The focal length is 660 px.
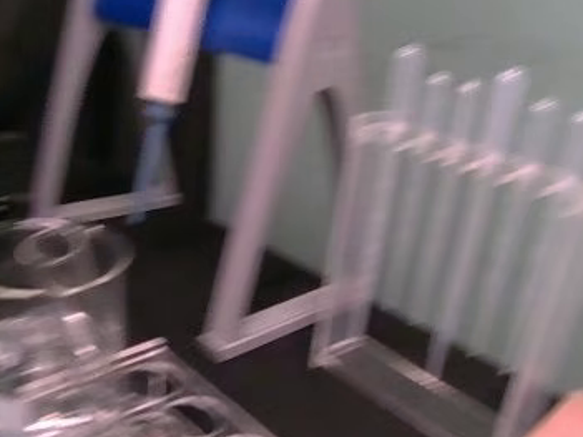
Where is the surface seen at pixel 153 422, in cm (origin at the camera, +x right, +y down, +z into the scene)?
(-8.7, 12.9, 40.1)

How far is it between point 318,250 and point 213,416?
618 millimetres

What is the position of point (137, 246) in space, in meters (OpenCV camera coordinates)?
(-0.153, 0.029, 0.647)

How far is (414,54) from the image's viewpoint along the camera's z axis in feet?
1.32

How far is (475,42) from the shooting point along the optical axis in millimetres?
783

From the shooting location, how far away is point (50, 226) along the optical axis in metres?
0.38

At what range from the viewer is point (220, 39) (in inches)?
19.35

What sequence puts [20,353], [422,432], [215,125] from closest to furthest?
[20,353] < [422,432] < [215,125]

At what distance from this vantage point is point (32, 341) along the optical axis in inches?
12.22

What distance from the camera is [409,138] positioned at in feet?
1.35

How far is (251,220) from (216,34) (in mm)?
144

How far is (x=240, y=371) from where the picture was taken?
471 mm

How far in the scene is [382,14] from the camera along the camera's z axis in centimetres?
86.0

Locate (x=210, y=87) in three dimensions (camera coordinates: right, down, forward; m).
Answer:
(-0.129, -0.205, 1.050)

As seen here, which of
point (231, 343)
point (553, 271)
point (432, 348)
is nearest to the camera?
point (553, 271)

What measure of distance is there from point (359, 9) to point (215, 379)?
1.934ft

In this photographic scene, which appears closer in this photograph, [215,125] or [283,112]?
[283,112]

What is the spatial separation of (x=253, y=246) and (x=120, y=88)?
2.171 feet

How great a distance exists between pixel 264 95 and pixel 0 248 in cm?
68.5

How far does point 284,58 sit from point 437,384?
10.24 inches

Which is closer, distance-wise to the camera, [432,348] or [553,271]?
[553,271]

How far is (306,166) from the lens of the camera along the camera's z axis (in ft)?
3.28

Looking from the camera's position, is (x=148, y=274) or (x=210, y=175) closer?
(x=148, y=274)
